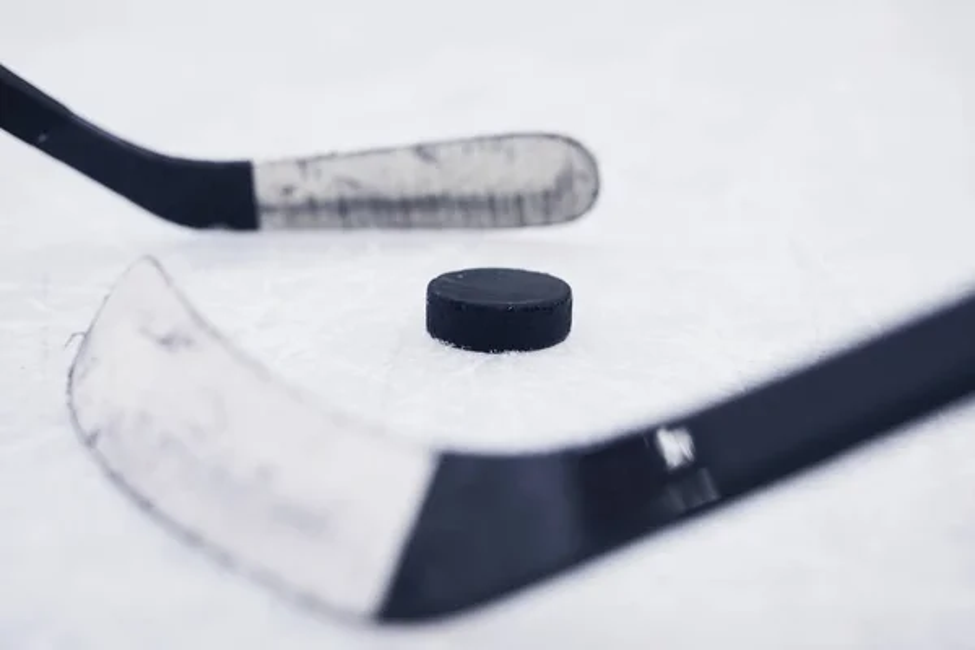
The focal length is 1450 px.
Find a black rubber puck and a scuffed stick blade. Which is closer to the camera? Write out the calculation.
Black rubber puck: pixel (499, 309), depth ≈ 76.3 cm
Scuffed stick blade: pixel (241, 452), depth ≈ 57.4 cm
Comparison: 57.4 < 76.3
Closer to the camera: scuffed stick blade
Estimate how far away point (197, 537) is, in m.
0.570
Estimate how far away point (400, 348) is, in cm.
78.3
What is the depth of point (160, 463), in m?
0.596
